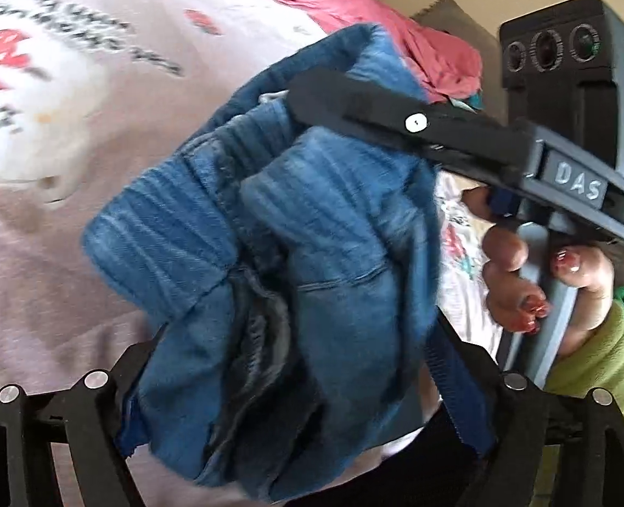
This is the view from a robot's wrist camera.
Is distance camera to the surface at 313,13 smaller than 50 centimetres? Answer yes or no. No
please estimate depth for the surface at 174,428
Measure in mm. 94 millimetres
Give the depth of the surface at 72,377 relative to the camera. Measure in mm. 107 millimetres
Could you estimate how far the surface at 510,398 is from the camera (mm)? 68 millimetres
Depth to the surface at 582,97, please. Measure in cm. 10.1 centimetres
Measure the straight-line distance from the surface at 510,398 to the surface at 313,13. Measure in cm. 91.2 centimetres
